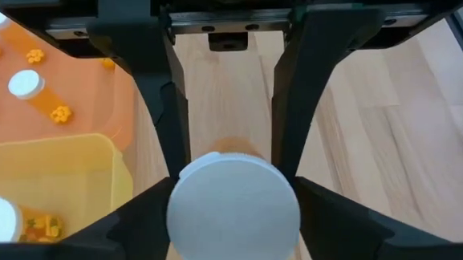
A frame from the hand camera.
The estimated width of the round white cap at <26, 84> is 2.5cm.
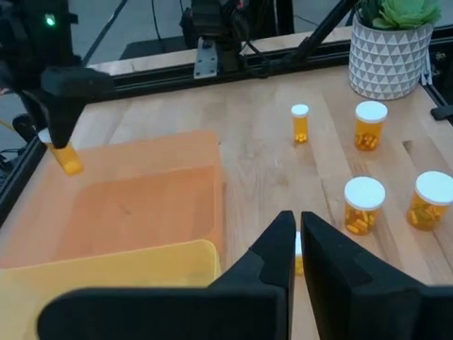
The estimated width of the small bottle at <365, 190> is 3.7cm.
